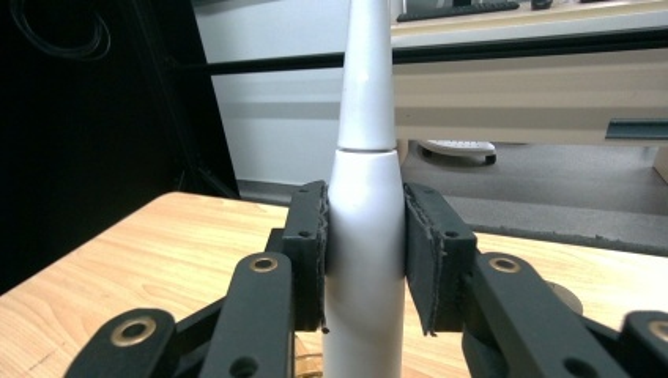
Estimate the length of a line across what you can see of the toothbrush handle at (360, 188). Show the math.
True size ≈ 2.1 cm
Opposite edges: (327, 188), (401, 190)
Size in pixels = √((401 - 327)² + (190 - 188)²) = 74 px
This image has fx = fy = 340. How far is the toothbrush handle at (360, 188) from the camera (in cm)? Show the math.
Depth = focal length · true size / size in pixels = 340 · 2.1 / 74 = 9.6 cm
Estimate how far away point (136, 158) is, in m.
1.39
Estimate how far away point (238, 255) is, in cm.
39.7
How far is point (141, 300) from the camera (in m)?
0.35
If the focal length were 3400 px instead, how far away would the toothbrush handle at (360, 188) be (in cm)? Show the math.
Depth = focal length · true size / size in pixels = 3400 · 2.1 / 74 = 96.5 cm
